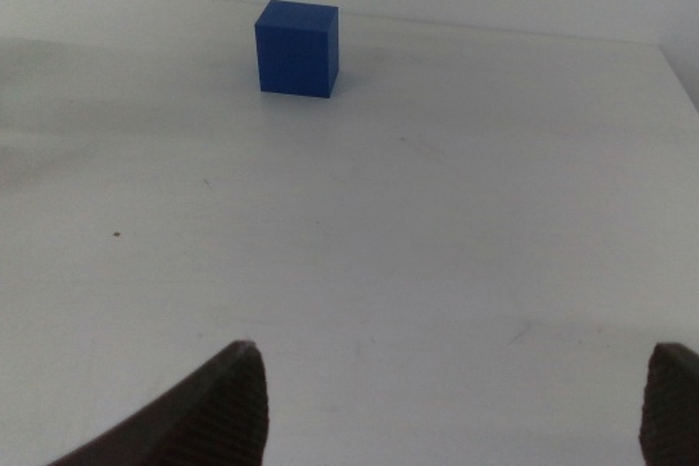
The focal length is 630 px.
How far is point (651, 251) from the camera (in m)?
0.368
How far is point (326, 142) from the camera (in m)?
0.429
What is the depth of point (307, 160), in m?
0.408
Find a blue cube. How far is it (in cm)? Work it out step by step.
Position in the image: (297, 27)
Edges: (296, 3), (296, 93)
Size in pixels = 93 - 3 = 90 px
Real size: about 6.6 cm
Depth = focal length * real size / size in pixels = 630 * 6.6 / 90 = 46.2 cm
